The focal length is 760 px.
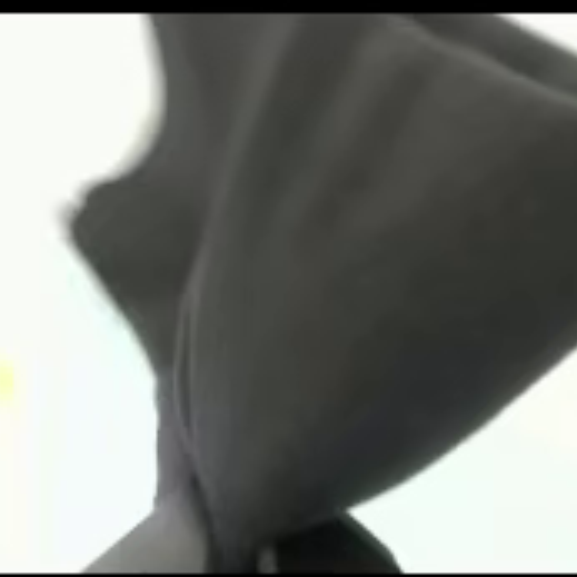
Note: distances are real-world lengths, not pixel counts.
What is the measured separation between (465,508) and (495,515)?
13 mm

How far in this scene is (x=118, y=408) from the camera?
0.459 meters

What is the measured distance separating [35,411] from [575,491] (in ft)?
1.133

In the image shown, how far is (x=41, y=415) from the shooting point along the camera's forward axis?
0.503 metres

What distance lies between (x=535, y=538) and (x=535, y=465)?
3.2 cm

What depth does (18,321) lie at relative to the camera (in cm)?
50.9

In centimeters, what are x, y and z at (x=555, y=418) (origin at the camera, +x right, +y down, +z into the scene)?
(10.8, 5.3, 31.8)

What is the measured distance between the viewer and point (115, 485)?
465mm

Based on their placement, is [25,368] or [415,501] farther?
[25,368]

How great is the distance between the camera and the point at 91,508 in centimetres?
47.9

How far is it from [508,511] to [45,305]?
1.022ft

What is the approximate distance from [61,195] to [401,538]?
285 millimetres

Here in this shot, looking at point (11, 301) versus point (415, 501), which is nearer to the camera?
point (415, 501)

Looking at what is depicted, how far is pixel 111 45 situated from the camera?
433 millimetres

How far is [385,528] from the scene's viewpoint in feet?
1.189

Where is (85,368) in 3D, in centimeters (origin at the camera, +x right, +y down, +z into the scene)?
(-12.9, 5.0, 47.4)

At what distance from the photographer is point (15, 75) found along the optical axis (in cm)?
48.5

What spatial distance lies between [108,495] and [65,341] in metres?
0.102

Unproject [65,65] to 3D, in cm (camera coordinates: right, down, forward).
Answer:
(-13.3, -13.3, 45.7)

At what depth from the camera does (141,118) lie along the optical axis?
1.396 ft
